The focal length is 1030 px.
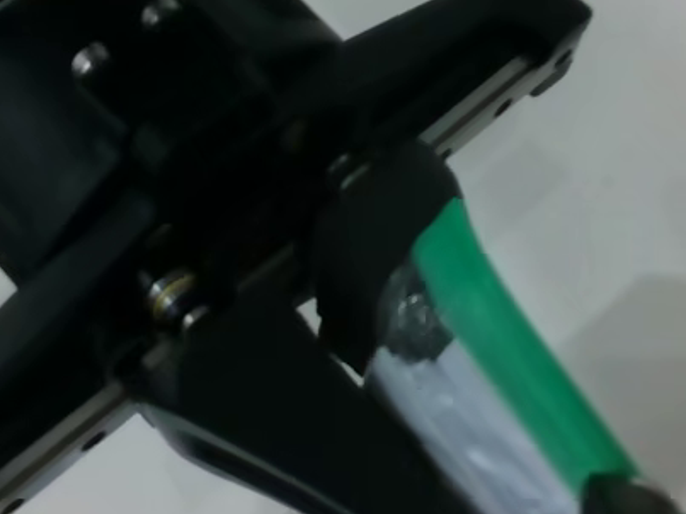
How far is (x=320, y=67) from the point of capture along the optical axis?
0.158 metres

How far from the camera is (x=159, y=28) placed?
15.1cm

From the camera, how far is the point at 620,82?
327mm

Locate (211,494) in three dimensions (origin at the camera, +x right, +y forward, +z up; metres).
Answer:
(-0.037, 0.290, -0.067)

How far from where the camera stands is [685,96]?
1.027ft

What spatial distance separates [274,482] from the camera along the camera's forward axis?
5.46 inches

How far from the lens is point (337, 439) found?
0.455 ft

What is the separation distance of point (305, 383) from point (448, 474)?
23 mm

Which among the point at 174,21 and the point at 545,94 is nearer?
the point at 174,21

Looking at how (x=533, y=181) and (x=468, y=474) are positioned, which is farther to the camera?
(x=533, y=181)

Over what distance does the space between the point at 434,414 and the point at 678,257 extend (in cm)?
15.7

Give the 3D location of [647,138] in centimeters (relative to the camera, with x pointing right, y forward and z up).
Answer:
(8.8, 30.8, 3.4)

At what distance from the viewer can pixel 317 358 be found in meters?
0.145

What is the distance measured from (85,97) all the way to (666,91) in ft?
0.717

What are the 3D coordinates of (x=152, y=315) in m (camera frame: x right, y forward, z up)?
(-0.028, 0.150, -0.009)

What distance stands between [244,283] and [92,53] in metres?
0.041

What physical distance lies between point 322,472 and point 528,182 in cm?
19.6

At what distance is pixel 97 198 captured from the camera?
14.3 cm

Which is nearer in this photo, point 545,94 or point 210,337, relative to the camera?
point 210,337

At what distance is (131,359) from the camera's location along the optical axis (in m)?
0.154

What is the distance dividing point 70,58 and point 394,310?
59 millimetres
